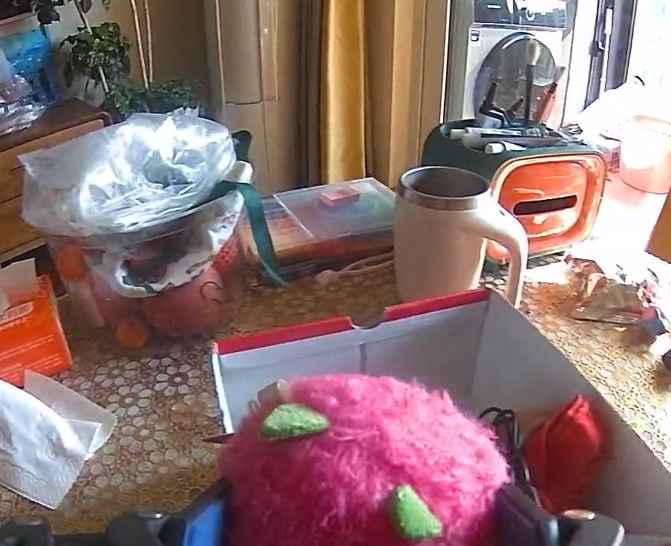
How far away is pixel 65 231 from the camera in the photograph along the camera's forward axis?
413 millimetres

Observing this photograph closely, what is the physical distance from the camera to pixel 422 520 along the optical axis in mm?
109

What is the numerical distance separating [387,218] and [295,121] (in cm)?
126.4

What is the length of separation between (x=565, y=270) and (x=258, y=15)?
1343mm

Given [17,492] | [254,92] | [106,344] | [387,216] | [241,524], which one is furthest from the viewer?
[254,92]

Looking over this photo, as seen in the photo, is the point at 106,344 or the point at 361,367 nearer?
the point at 361,367

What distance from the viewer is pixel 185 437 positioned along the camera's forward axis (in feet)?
1.386

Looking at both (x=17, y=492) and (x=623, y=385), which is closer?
(x=17, y=492)

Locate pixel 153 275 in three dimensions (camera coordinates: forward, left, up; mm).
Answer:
(496, 169, 1)

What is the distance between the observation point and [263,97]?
5.669 feet

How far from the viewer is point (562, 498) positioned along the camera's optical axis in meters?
0.275

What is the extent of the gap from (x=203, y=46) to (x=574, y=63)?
169.6 cm

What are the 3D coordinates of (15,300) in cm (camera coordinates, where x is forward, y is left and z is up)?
(45.9, 30.0, -1.5)

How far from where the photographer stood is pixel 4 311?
456 mm

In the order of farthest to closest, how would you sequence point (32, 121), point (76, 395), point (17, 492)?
point (32, 121) > point (76, 395) > point (17, 492)

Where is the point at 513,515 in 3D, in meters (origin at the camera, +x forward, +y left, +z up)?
(0.109, -0.039, -0.052)

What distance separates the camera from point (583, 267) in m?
0.592

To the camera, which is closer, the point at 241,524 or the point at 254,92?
the point at 241,524

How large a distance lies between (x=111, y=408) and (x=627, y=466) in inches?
16.10

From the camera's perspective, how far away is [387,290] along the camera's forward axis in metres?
0.602

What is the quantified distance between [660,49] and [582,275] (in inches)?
101.19

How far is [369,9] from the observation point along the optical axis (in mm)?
1618

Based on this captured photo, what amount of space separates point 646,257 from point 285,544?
24.34 inches
